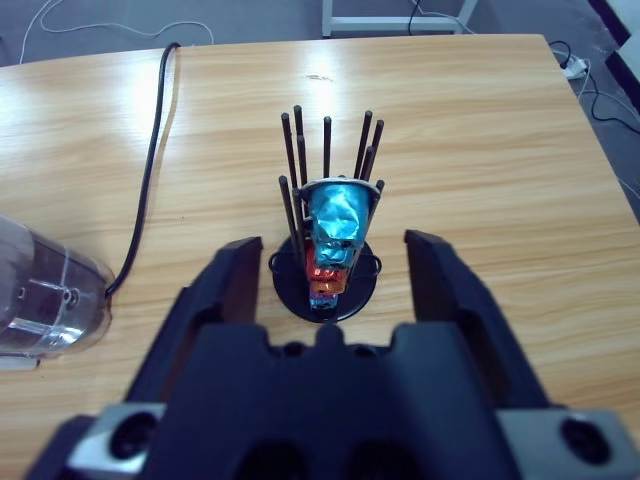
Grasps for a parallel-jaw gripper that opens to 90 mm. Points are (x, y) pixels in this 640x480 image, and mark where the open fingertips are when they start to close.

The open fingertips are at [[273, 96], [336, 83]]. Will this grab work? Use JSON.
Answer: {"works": false, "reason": "misses"}

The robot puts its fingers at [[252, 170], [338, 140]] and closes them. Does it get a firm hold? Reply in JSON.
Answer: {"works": true}

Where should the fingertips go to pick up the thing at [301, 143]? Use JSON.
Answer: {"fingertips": [[266, 160], [325, 154]]}

